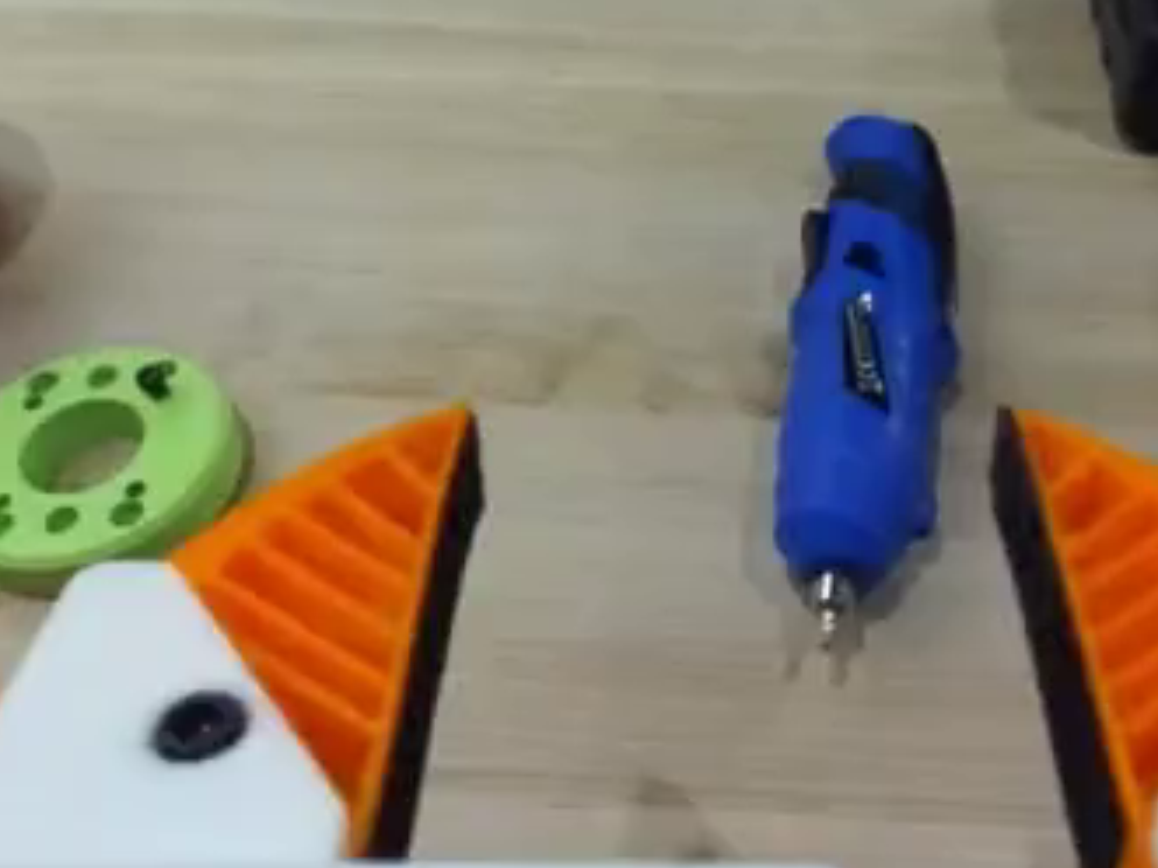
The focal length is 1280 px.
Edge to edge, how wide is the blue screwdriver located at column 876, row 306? 5.1 centimetres, roughly.
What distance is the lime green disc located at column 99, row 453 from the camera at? Roughly 42.4 centimetres.
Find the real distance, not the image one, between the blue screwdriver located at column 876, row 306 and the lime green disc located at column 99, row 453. They're about 26.1 centimetres apart.
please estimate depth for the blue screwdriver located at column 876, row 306 I'd say 41.5 centimetres.
